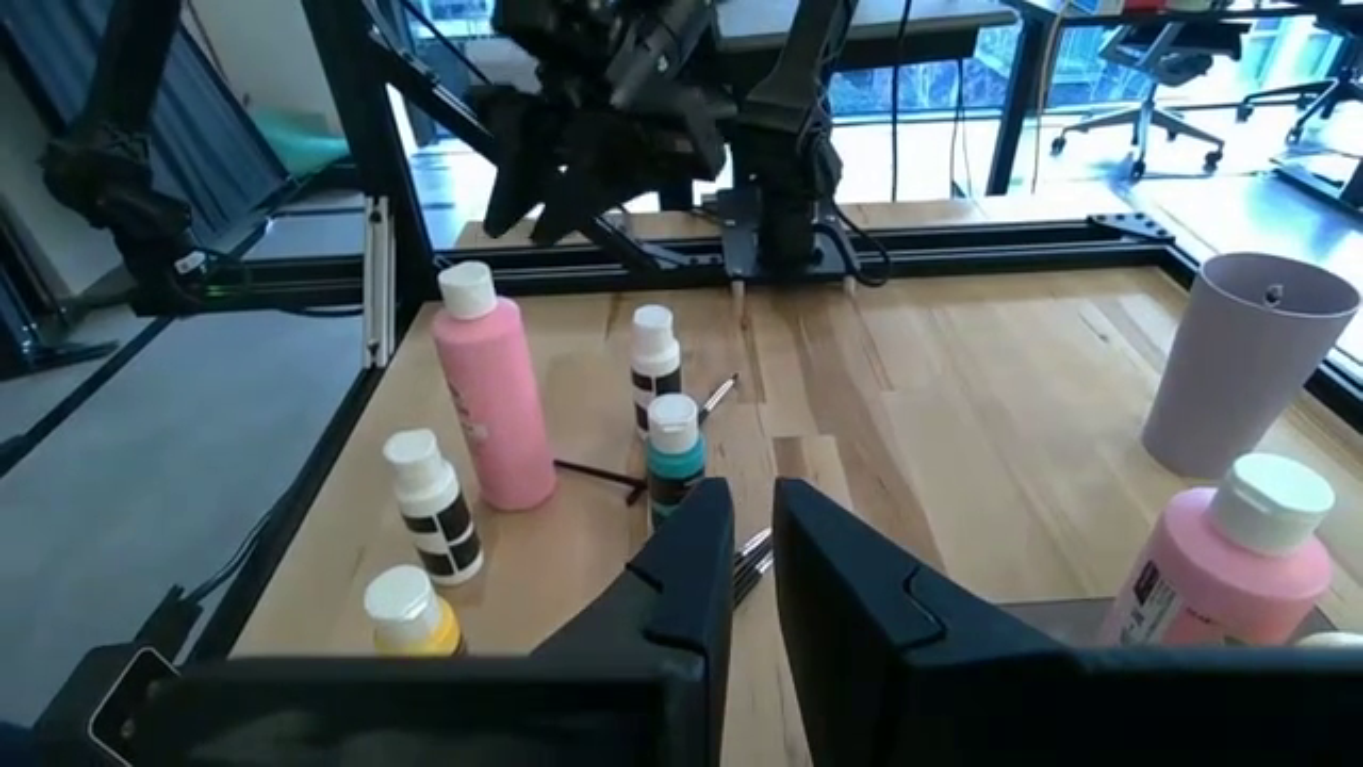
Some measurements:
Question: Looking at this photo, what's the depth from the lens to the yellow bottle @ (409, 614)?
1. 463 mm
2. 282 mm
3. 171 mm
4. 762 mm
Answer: 2.

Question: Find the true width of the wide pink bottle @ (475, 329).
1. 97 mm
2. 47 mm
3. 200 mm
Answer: 2.

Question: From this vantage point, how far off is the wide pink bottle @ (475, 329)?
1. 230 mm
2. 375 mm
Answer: 2.

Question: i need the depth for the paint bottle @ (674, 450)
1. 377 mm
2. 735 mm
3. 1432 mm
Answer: 1.

